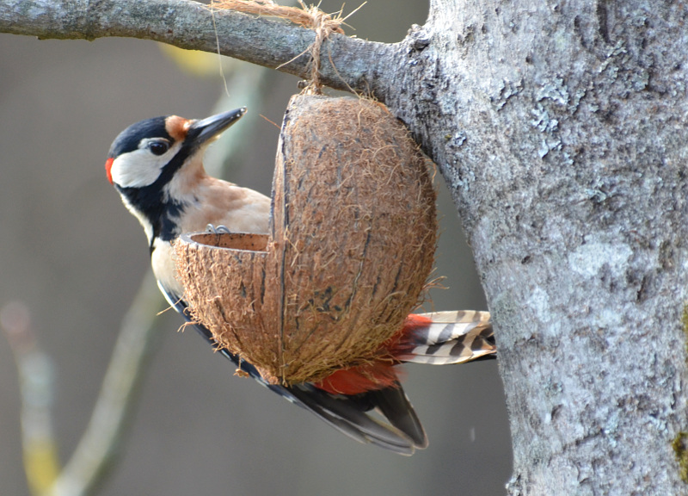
> I want to know how far the coconut shell feeder near (320, 247) is from the camera.
~42.9 cm
> How far away does the spot at pixel (362, 54) sit from the point where this was shot?
~46.1 cm
> Could you figure out which of the spot at pixel (615, 316) and the spot at pixel (387, 52) is farther away?
the spot at pixel (387, 52)
